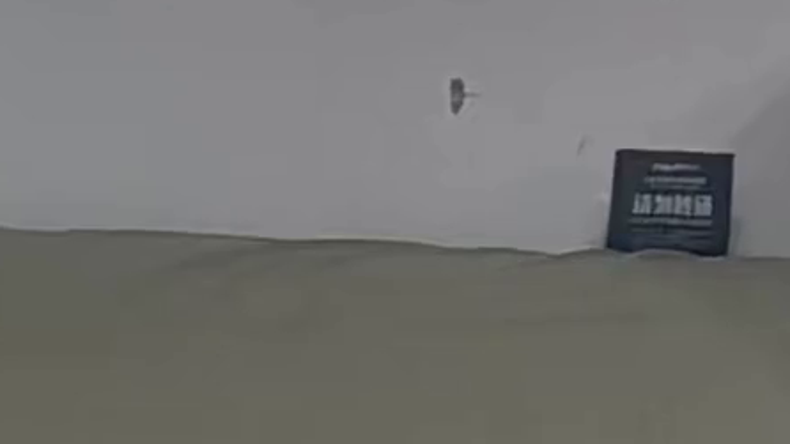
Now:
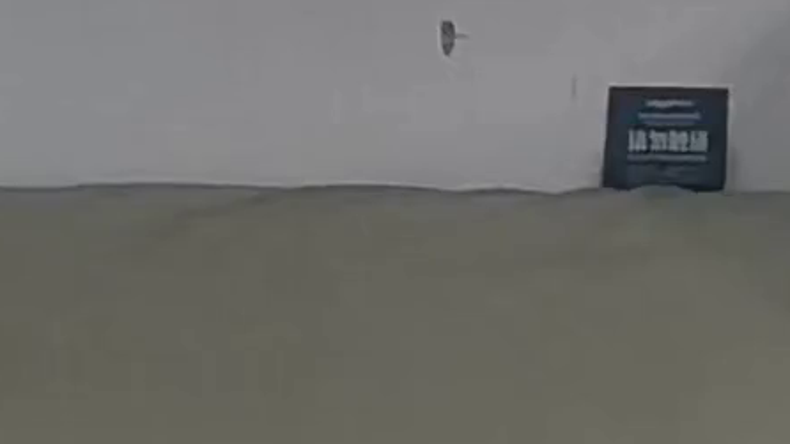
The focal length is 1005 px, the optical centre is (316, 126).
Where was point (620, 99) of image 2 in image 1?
[627, 162]
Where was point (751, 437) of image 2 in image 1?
out of view
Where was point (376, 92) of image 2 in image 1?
[381, 146]
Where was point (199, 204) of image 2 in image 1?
[200, 252]
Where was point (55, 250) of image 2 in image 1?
[56, 292]
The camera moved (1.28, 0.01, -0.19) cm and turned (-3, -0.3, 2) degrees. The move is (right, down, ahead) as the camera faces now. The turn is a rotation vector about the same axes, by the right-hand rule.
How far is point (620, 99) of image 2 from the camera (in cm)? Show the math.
Match in image 1: (627, 162)
Lens distortion: too large to triangulate
Depth ≈ 127.5 cm
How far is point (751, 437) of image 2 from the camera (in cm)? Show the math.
Match in image 1: out of view, so can't triangulate
Depth ≈ 62.8 cm
